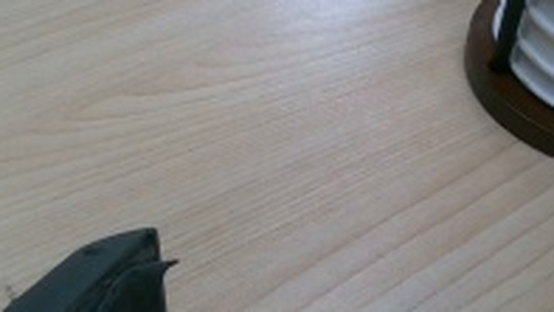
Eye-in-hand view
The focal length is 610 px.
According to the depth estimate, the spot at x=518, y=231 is 19 centimeters from the camera.
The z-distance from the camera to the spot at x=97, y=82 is 25 centimeters.
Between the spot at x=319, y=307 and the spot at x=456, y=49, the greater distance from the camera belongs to the spot at x=456, y=49.
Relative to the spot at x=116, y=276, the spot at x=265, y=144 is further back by 14 centimeters.
